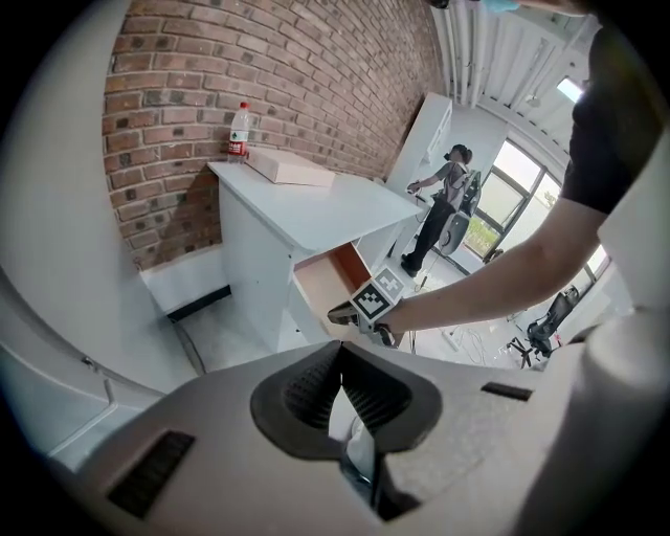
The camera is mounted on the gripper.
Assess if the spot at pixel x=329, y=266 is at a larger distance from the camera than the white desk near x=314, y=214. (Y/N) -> Y
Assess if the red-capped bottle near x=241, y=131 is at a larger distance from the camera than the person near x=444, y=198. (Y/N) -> N
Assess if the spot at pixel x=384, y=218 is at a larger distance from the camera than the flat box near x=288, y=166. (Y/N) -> Y
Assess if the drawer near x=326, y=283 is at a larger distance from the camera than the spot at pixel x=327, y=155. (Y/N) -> N
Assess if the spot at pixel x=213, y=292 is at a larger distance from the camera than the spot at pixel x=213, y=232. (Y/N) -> Y
